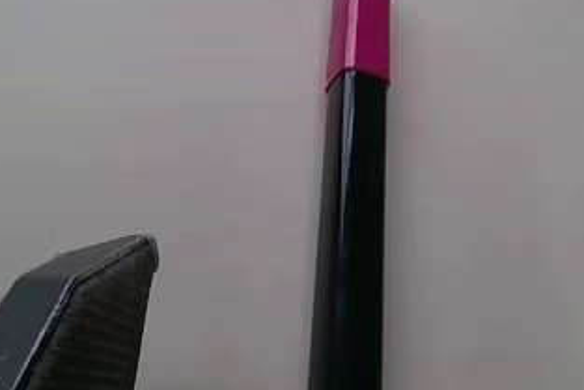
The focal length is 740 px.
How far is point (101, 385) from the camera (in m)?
0.078
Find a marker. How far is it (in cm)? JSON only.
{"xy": [346, 340], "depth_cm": 11.6}
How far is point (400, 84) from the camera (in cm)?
14.6
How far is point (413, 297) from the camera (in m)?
0.131
